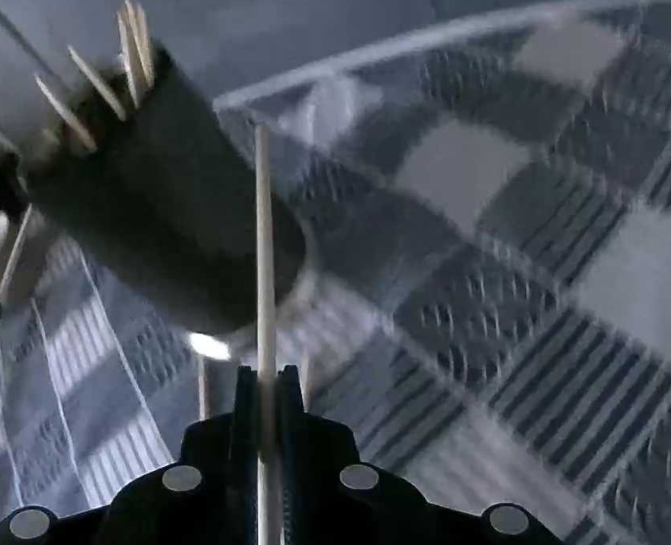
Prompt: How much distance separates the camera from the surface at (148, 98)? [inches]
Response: Around 8 in.

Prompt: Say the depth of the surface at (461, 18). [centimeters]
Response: It's about 38 cm away.

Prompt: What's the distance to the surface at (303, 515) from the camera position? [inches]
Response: 3 in or so.

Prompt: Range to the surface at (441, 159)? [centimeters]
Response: Around 32 cm.

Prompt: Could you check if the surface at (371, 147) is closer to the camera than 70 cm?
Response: Yes

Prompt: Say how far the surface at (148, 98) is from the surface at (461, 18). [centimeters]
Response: About 31 cm, straight-line.

